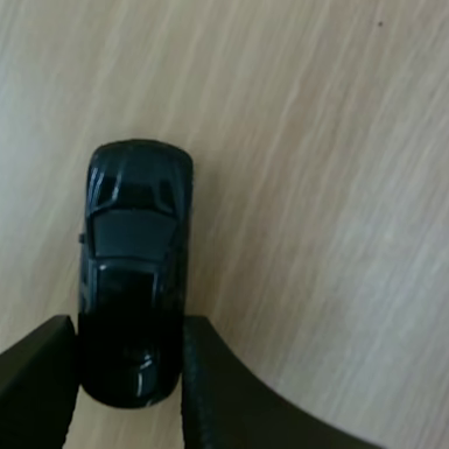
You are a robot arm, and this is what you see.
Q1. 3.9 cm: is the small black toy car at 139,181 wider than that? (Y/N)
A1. N.

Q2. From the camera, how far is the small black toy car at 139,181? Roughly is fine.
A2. 11 cm.

